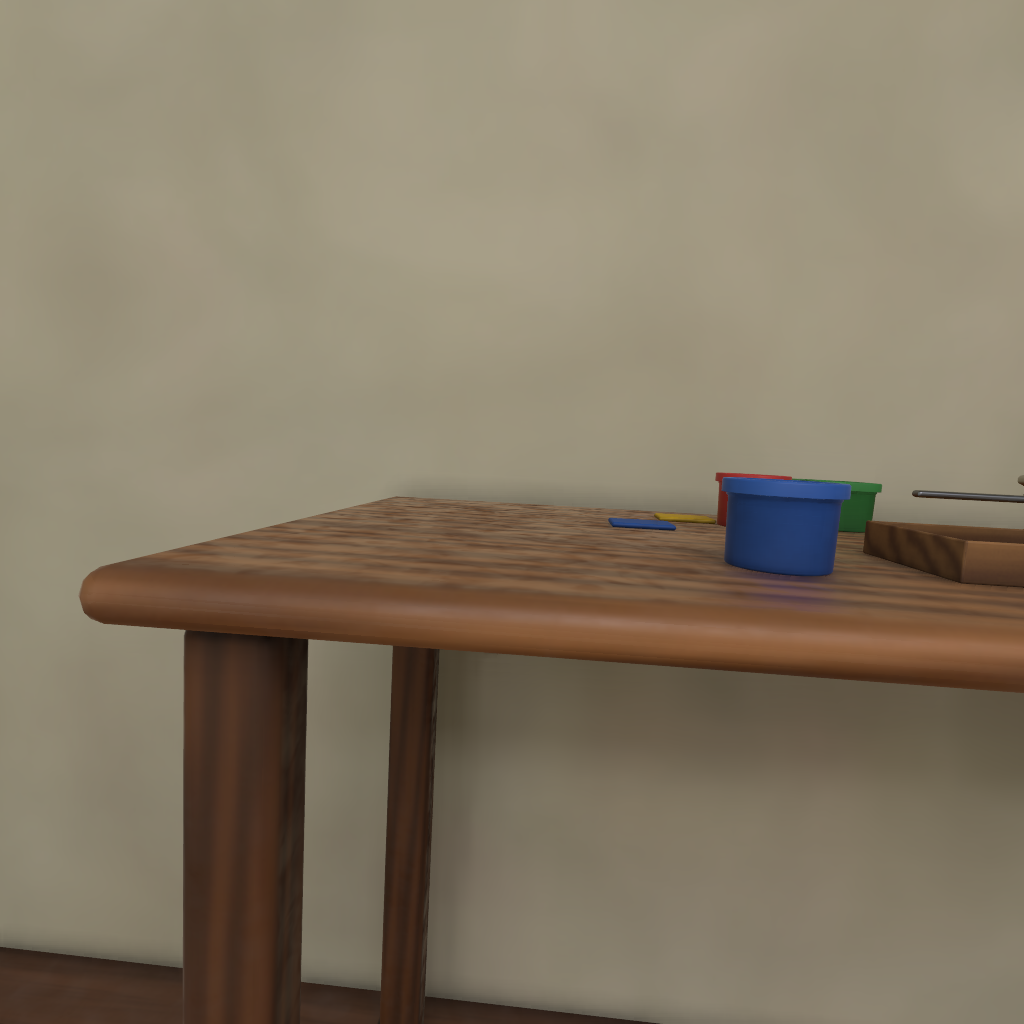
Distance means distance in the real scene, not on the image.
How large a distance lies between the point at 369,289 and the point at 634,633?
712 millimetres

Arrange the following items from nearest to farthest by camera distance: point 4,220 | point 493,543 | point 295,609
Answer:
point 295,609, point 493,543, point 4,220

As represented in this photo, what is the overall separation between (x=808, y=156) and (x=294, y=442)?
2.526 feet

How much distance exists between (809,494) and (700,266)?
54.9 centimetres

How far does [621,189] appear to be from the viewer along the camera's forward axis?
799mm

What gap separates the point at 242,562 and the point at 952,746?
0.939 metres

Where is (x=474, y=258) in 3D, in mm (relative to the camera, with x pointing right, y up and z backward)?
(-50, 338, -820)

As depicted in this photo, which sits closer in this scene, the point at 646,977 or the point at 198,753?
the point at 198,753

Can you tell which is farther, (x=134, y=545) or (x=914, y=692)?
(x=134, y=545)

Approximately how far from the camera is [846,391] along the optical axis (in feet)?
2.622

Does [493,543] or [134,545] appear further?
[134,545]

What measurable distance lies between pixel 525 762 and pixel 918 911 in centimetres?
57.9

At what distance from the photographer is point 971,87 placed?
2.483ft

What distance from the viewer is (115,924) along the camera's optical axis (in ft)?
3.117

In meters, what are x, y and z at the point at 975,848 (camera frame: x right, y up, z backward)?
(0.632, -0.459, -0.839)

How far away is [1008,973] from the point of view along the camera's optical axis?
2.790ft

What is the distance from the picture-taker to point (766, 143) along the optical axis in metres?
0.780

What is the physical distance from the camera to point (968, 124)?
2.496ft

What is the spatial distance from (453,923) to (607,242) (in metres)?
0.988

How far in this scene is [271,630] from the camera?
0.932ft

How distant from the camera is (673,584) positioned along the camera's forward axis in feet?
1.049

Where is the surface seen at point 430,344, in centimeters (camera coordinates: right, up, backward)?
(-11.1, 22.7, -83.5)

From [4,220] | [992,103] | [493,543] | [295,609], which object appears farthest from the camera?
[4,220]
